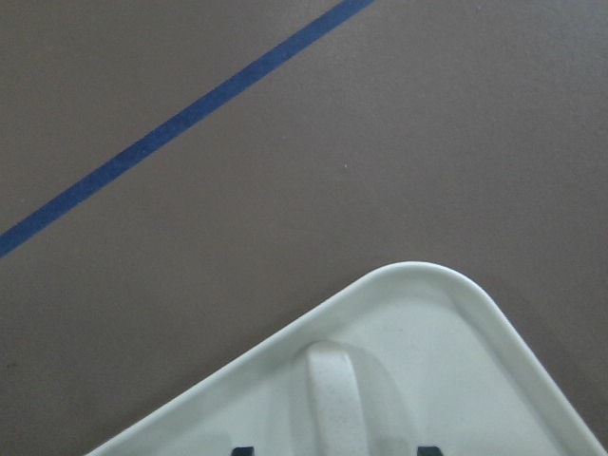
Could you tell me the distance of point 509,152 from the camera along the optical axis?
18.9cm

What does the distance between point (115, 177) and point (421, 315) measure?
14.7 cm

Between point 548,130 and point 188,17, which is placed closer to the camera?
point 548,130

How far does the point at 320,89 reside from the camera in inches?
8.07

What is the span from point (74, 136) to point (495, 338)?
0.676 feet

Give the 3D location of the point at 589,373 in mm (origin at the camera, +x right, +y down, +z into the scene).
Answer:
(106, 53, 163)

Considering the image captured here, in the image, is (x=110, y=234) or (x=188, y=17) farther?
(x=188, y=17)

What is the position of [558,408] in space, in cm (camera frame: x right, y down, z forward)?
(9.3, 6.5, 16.1)

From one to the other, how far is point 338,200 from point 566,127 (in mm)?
103

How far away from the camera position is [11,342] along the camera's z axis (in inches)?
7.34

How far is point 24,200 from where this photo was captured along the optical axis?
20.3 cm

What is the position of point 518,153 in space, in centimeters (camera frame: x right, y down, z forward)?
(9.1, -3.3, 18.8)

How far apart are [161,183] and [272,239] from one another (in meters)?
0.058

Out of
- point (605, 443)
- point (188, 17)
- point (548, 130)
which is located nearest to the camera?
point (605, 443)

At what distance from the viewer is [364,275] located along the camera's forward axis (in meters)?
0.180

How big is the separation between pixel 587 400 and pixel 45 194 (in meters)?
0.241

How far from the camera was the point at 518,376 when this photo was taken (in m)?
0.165

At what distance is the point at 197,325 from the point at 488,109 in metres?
0.156

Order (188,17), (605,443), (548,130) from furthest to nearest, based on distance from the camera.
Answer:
(188,17)
(548,130)
(605,443)

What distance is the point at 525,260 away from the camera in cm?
17.6

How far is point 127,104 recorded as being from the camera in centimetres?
21.2

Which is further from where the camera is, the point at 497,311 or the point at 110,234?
the point at 110,234

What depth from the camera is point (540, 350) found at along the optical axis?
16.7 centimetres
